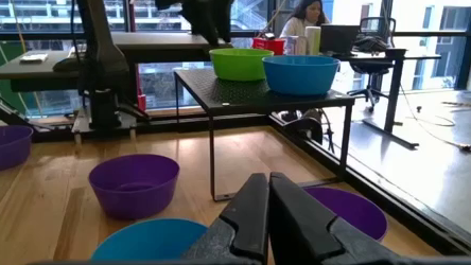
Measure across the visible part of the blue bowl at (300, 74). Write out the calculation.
Real size ≈ 9.9 cm
Opposite edges: (266, 76), (334, 76)
Size in the image = 334 - 266 = 68 px
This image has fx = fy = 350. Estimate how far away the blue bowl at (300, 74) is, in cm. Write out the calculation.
Distance = focal length * real size / size in the image = 350 * 9.9 / 68 = 51.0 cm
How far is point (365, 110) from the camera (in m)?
3.60
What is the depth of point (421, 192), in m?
2.17
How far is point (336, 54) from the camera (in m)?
2.72
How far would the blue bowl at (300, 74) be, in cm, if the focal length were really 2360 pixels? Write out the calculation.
Distance = focal length * real size / size in the image = 2360 * 9.9 / 68 = 343.6 cm
